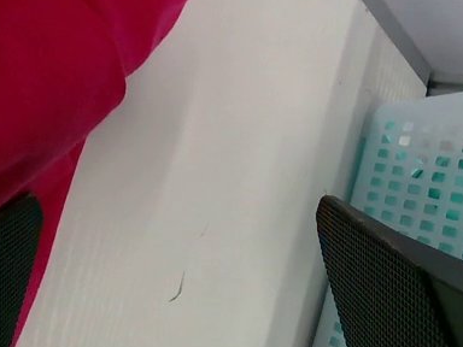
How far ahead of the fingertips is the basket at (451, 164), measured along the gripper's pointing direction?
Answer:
Roughly 0.094 m.
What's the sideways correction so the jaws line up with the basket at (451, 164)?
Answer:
About 0.167 m right.
